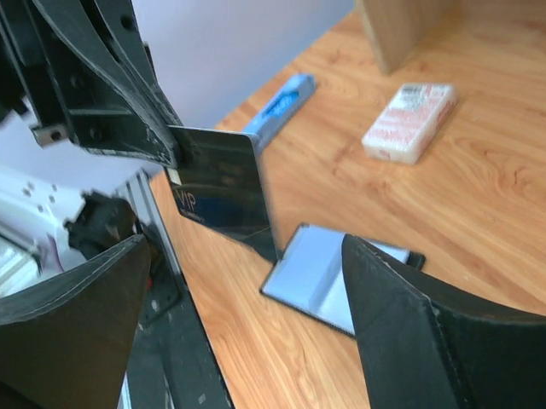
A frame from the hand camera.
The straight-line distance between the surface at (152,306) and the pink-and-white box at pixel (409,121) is 41.3 cm.
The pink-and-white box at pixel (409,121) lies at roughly 45.1 cm from the camera.
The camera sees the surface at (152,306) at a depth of 49.9 cm.
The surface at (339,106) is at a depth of 58.7 cm.
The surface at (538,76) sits 43.7 cm from the camera.
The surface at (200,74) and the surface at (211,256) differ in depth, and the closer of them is the surface at (211,256).
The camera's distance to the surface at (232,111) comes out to 81.4 cm.
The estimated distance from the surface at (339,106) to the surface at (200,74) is 32.0 cm.
